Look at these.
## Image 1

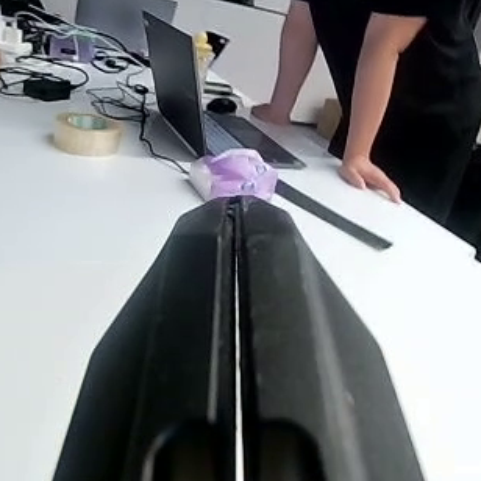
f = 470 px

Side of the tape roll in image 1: left.
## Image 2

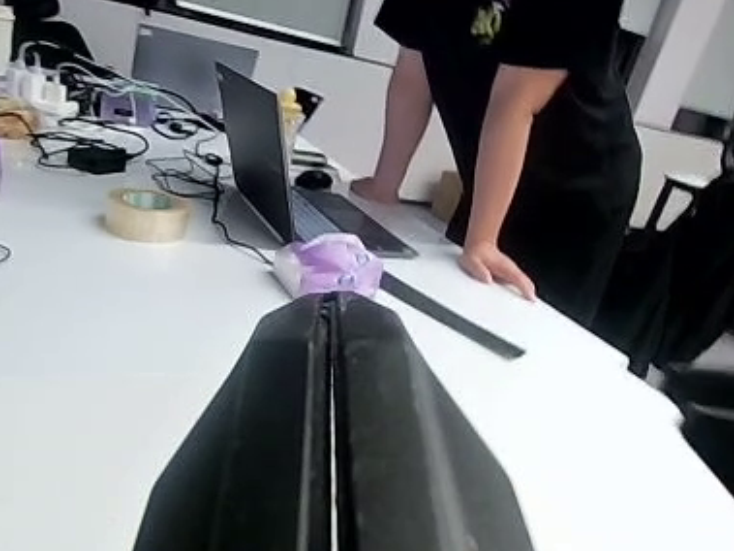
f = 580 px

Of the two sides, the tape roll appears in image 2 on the left.
